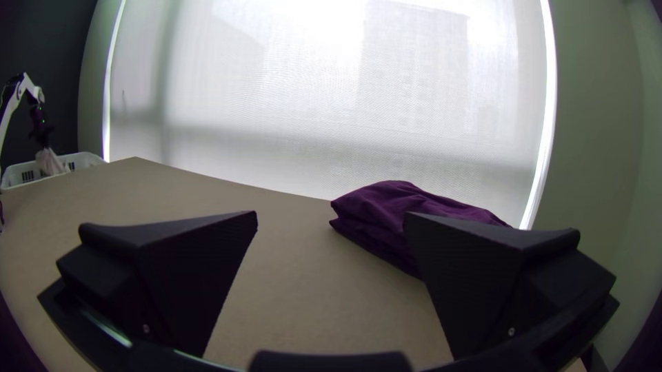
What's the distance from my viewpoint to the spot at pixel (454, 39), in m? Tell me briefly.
The spot at pixel (454, 39) appears at a camera distance of 0.532 metres.
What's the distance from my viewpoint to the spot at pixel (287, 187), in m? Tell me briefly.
The spot at pixel (287, 187) appears at a camera distance of 0.678 metres.
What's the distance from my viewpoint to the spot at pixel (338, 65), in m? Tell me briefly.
The spot at pixel (338, 65) appears at a camera distance of 0.600 metres.
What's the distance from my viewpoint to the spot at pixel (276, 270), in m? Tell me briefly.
The spot at pixel (276, 270) appears at a camera distance of 0.291 metres.
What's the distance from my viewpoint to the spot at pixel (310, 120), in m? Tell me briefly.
The spot at pixel (310, 120) appears at a camera distance of 0.636 metres.
